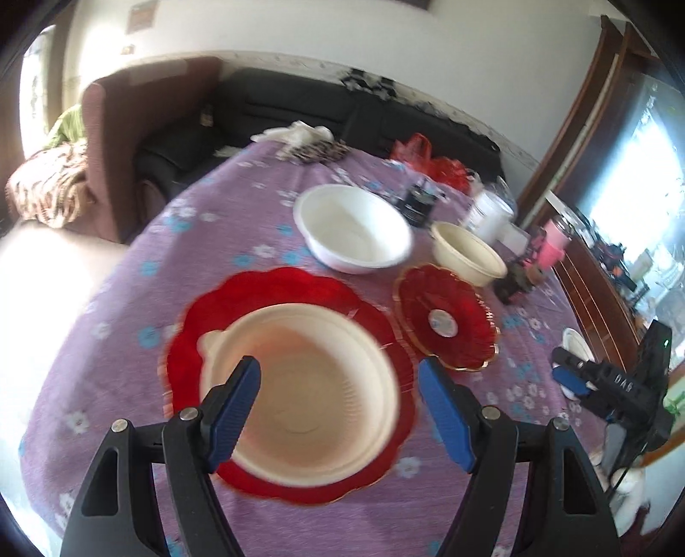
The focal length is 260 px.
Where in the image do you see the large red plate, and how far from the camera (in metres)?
(278, 296), 0.237 metres

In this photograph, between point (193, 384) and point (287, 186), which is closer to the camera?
point (193, 384)

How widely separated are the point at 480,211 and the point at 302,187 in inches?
14.15

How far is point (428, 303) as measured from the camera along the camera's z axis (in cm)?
35.0

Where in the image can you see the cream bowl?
(308, 394)

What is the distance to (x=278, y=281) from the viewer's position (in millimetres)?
242

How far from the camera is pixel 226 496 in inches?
5.53

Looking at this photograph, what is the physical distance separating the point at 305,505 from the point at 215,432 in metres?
0.11

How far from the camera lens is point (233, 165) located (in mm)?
432

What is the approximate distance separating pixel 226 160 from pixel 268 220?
1.09 metres

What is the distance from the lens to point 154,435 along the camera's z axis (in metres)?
0.06

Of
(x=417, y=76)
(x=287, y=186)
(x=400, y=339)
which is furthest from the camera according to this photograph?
(x=417, y=76)

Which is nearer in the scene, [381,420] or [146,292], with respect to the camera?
[381,420]

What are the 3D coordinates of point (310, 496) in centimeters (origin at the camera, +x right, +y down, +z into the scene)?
(-1.9, 13.3, 13.0)

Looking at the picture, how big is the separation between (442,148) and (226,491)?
1649 millimetres

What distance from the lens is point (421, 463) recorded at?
204 millimetres

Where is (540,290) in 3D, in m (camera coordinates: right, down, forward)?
(0.478, 0.002, 0.495)

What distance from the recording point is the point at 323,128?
607 millimetres

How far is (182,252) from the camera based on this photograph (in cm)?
27.0

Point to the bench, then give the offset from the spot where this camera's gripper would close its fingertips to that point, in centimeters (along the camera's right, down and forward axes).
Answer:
(171,240), offset (-20.6, -9.5, 14.2)
